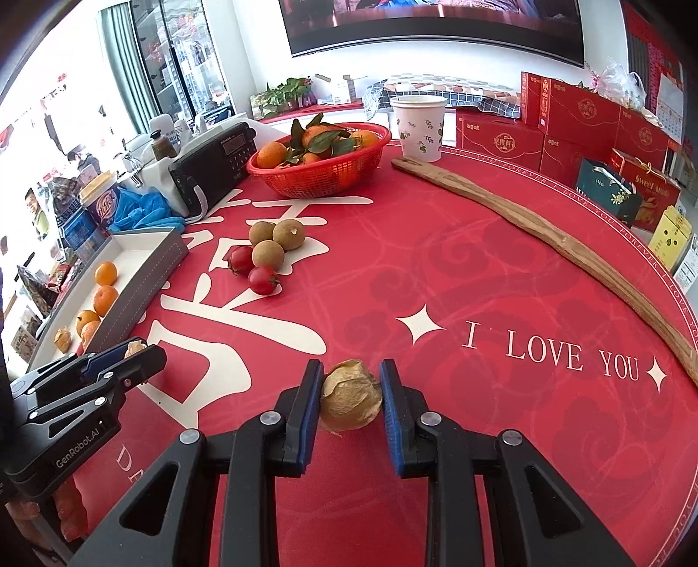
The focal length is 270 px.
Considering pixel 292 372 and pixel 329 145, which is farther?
pixel 329 145

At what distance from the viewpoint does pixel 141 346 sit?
5.67 inches

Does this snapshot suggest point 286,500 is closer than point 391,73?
Yes

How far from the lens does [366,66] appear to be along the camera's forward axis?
124.2 cm

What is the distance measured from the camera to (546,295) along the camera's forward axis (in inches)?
5.92

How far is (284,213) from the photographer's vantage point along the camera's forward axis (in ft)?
0.878

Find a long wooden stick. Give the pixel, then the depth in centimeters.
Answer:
(545, 235), 17.6 centimeters

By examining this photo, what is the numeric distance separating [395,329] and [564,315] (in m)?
0.117

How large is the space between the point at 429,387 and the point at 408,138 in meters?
0.287

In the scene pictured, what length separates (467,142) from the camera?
1005 millimetres

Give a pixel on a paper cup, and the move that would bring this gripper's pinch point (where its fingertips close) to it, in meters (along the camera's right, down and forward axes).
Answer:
[420,126], offset (0.080, -0.238, 0.133)

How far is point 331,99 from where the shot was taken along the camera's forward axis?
1.408 metres

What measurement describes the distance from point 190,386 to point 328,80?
1802 mm

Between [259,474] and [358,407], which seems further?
[358,407]

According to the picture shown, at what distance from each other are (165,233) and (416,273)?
26.9 centimetres

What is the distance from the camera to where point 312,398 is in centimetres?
9.0

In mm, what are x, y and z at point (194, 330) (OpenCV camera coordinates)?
(-121, 24, 182)

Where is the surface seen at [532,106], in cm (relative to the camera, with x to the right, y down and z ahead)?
(85.0, -90.4, 80.6)

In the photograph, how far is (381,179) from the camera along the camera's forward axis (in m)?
0.283
